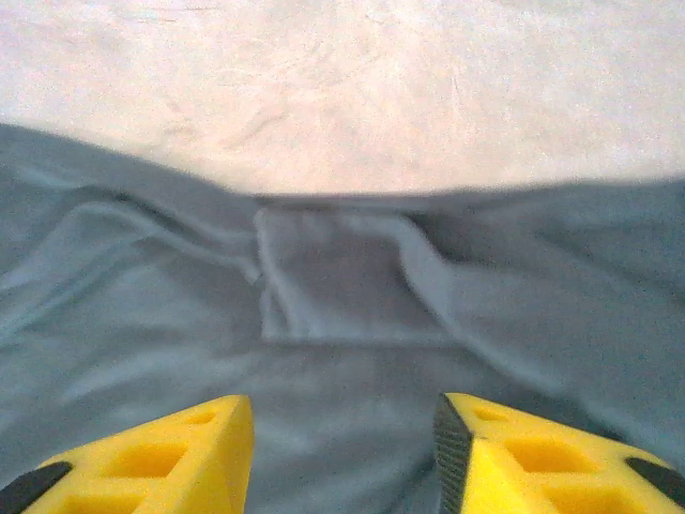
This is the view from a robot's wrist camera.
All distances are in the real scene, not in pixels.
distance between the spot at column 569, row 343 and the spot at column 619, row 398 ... 1.2in.
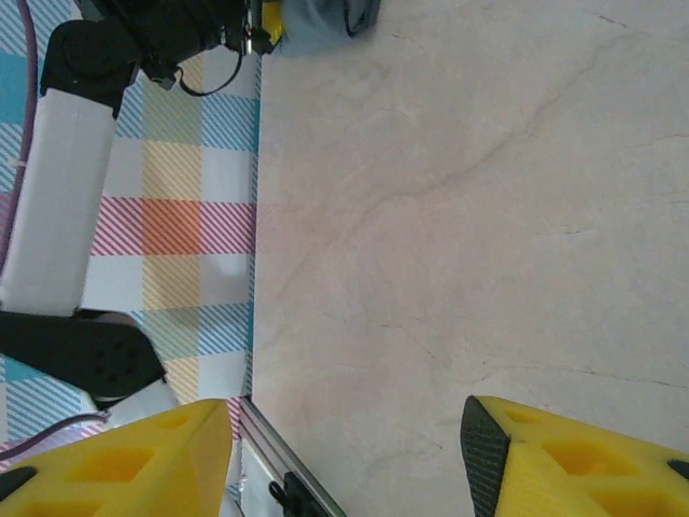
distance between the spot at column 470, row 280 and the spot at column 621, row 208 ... 4.3in.
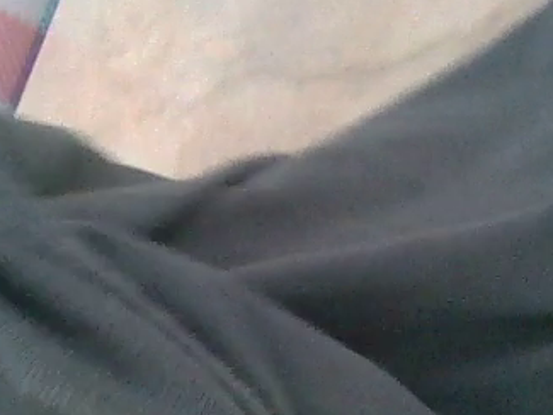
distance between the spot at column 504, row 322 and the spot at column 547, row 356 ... 0.7in.
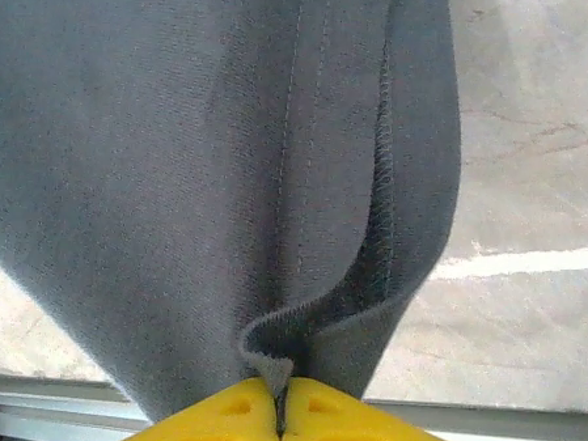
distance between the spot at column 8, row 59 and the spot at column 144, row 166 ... 2.8in.
